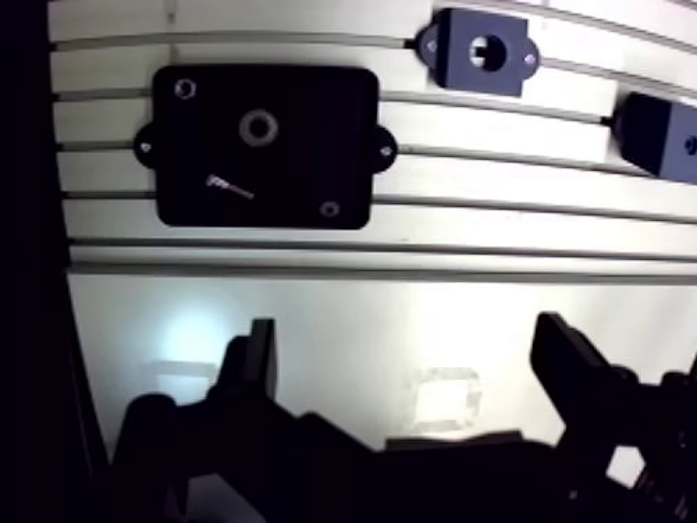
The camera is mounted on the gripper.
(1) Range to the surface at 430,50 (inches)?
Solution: 17.6 in.
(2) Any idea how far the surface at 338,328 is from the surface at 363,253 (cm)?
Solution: It comes to 8.4 cm.
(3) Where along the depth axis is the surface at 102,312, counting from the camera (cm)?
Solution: It's about 51.9 cm away.
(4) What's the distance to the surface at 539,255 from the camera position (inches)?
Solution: Its depth is about 21.9 in.
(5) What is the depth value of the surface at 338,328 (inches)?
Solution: 21.9 in from the camera.
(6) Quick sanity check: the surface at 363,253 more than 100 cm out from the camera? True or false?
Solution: False
